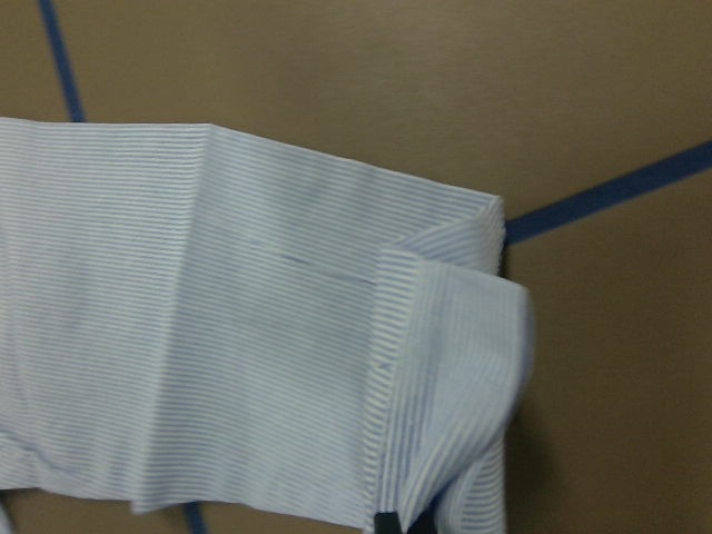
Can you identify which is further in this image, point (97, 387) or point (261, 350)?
point (97, 387)

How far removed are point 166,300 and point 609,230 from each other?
0.20 metres

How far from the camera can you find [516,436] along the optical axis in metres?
0.21

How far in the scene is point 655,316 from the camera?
202mm

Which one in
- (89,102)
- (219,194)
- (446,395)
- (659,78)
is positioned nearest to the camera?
(446,395)

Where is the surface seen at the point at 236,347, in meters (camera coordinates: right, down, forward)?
(-0.057, 0.039, 0.244)

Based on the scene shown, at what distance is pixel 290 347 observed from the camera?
235 millimetres

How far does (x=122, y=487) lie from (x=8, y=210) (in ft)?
0.55

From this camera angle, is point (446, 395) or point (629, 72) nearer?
point (446, 395)

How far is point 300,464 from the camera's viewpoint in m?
0.23

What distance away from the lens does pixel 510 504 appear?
0.21 metres

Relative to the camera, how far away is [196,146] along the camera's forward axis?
257 millimetres

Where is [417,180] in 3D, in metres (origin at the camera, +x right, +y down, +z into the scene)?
(0.026, -0.036, 0.222)

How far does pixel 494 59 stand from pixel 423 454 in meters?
0.17

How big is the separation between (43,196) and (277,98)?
0.14m

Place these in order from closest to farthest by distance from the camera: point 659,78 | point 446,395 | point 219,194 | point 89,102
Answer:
point 446,395 → point 659,78 → point 219,194 → point 89,102

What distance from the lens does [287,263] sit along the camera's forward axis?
23.7cm

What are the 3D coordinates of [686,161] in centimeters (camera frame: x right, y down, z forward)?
(12.9, -4.1, 20.1)

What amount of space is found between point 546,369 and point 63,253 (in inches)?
9.82

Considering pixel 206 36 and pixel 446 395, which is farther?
pixel 206 36

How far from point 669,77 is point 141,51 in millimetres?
252

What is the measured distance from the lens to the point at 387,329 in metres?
0.18

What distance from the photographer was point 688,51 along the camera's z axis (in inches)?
8.00
